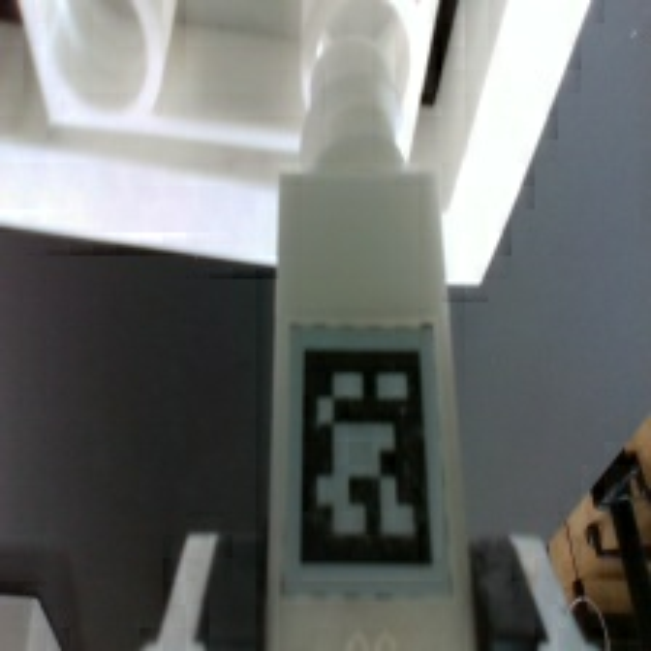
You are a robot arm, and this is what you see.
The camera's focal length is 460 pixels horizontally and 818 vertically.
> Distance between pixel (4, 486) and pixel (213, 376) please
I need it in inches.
5.8
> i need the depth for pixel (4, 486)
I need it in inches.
10.8
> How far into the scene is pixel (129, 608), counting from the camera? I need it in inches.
14.4
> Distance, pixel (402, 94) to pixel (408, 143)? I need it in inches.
0.4
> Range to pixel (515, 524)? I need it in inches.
12.4
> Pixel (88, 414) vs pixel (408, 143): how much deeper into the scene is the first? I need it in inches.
4.3
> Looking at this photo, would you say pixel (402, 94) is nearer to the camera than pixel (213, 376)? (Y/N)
Y.
